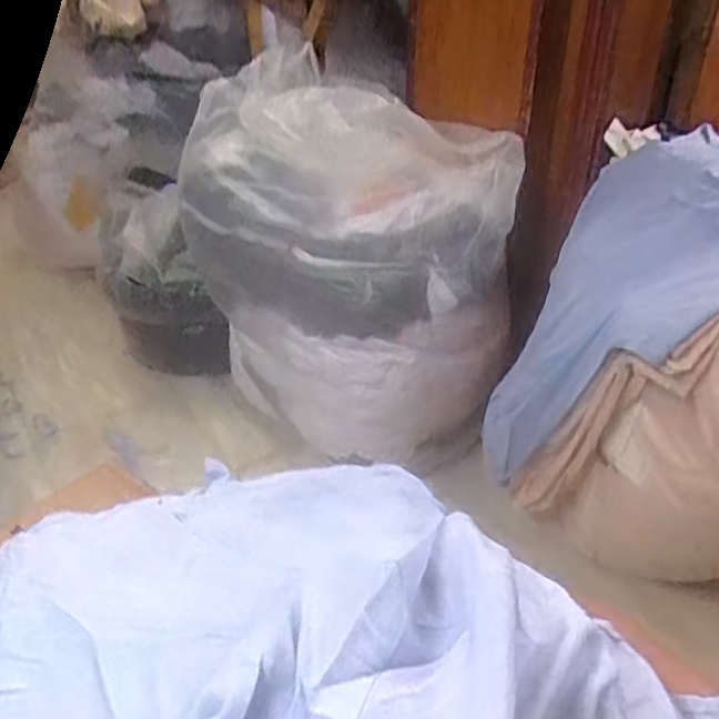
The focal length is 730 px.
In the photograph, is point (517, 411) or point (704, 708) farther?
point (517, 411)

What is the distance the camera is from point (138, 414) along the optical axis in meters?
1.474

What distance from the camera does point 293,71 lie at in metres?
1.196

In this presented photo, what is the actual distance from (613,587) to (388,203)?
70.4 cm

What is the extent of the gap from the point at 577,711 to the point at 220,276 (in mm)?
1040

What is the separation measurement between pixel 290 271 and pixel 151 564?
0.807m

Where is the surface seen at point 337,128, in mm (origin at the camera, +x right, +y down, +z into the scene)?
(-31, -332, 1042)

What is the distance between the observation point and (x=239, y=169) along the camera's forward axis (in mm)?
1156

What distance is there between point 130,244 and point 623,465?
972 mm

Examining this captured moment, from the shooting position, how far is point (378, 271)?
107.8 centimetres

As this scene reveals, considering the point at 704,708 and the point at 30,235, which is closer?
the point at 704,708

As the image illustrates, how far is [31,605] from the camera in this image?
36.8 cm

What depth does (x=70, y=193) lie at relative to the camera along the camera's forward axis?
1745 mm

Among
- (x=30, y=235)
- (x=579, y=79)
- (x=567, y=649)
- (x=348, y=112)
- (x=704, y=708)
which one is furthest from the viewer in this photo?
(x=30, y=235)

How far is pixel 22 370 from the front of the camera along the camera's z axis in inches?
62.17

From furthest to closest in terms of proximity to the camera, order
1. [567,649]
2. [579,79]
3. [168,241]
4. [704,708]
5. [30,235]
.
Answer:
1. [30,235]
2. [168,241]
3. [579,79]
4. [704,708]
5. [567,649]

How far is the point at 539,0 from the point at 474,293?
0.447 metres

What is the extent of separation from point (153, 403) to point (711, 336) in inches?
41.48

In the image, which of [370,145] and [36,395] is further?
[36,395]

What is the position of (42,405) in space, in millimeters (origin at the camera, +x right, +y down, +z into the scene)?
(-649, 94, 1487)

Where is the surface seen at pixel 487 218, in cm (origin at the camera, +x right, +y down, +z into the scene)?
(19.5, -21.5, 110.3)

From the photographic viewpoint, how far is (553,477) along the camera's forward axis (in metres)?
1.137

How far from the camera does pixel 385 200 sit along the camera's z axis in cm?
109.6
